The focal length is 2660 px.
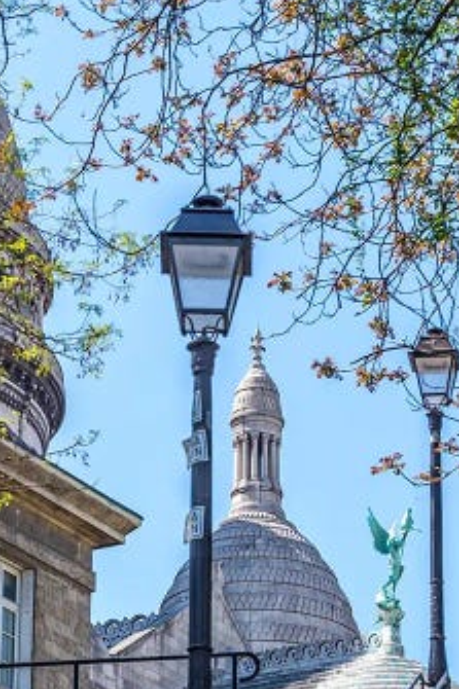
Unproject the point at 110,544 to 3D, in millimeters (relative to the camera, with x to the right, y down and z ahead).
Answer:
(-1771, 2960, 39353)

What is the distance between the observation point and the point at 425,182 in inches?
636

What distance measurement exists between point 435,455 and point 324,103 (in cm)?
681

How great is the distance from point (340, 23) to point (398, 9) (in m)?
0.44

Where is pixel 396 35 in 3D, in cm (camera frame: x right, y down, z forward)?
(102, -188, 1631)

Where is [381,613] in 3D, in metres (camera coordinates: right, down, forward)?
(3.63, 6.42, 63.14)

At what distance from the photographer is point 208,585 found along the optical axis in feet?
45.7

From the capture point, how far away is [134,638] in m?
56.4

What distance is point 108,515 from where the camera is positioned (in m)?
39.0

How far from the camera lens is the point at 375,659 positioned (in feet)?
176

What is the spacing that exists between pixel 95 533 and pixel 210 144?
23357mm

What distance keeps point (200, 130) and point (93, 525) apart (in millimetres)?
23255

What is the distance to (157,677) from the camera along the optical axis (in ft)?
184

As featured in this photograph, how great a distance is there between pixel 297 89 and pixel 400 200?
0.94m

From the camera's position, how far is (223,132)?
52.7 ft

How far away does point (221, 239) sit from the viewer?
45.6ft

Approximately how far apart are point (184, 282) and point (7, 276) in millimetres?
5681

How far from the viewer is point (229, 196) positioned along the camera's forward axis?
1618 centimetres
